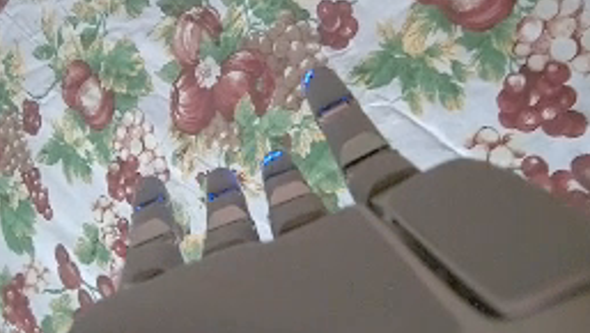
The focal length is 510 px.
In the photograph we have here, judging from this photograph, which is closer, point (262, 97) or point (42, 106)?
point (262, 97)

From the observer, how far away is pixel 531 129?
44.9 centimetres

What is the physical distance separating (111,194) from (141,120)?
9.2cm

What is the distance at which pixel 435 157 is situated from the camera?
0.471m

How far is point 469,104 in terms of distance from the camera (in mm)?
461

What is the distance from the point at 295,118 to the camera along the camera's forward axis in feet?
1.670

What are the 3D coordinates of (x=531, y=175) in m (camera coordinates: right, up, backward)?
(0.183, -0.004, -0.452)

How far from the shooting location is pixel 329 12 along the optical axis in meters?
0.491

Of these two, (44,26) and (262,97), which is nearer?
(262,97)

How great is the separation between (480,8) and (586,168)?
0.140 m

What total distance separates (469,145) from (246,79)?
21.2 cm

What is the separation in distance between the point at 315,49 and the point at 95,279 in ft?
1.203

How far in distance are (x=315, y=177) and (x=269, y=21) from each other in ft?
0.490

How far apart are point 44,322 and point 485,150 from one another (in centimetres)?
55.3

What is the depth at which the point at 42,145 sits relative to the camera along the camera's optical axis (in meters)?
0.626

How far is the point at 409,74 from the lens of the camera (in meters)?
0.473

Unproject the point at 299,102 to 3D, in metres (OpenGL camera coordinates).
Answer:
(0.001, 0.059, -0.506)

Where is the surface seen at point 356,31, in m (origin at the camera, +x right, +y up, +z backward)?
(0.054, 0.117, -0.485)

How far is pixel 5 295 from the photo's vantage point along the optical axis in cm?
66.8

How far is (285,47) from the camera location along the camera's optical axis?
507 millimetres
